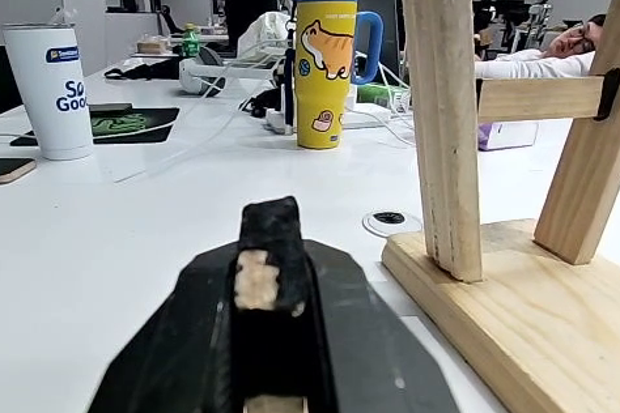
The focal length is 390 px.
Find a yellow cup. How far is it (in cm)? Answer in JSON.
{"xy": [328, 17], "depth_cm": 52.4}
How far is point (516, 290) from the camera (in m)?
0.244
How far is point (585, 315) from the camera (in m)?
0.223
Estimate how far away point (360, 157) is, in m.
0.565
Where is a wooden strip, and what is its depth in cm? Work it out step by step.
Position in the image: (569, 98)
Edges: (540, 78), (541, 118)
Apparent size = sqrt((541 - 540)**2 + (118 - 78)**2) = 40 px
Real size ~ 2.3 cm
Depth = focal length * real size / apparent size = 390 * 2.3 / 40 = 22.4 cm
